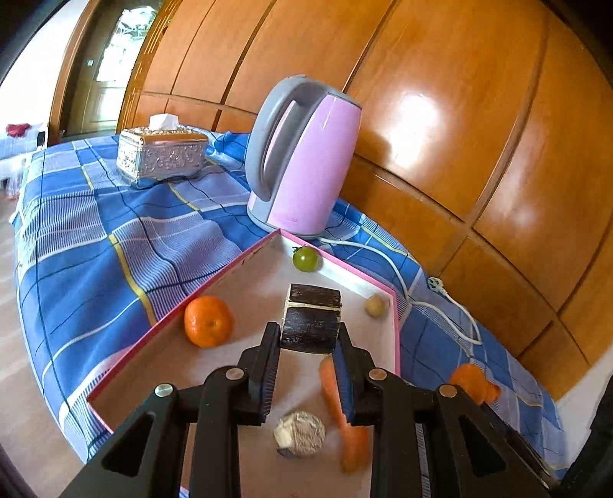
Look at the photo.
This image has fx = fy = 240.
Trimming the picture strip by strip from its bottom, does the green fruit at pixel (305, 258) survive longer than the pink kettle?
no
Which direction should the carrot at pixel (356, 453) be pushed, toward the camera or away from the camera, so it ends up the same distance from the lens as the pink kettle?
away from the camera
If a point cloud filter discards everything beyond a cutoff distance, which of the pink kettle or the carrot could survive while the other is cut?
the carrot
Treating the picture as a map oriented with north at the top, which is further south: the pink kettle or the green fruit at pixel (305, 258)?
the green fruit
